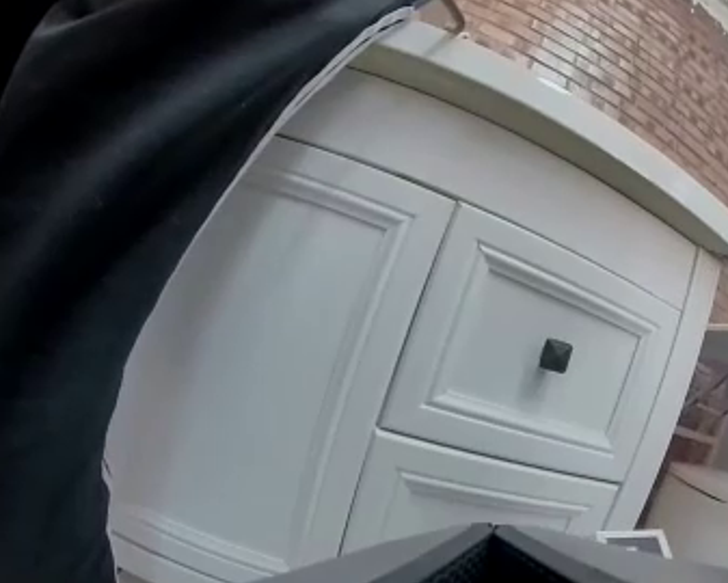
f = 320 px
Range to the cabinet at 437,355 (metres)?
Somewhere near 0.29 metres.
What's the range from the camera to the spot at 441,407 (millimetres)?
The depth is 282 millimetres.
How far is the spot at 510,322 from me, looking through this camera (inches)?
11 inches, roughly.
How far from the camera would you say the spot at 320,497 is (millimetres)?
Somewhere near 281 millimetres.
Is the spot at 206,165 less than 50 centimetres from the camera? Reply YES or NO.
YES
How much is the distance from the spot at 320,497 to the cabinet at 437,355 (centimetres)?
Estimated: 18 centimetres.
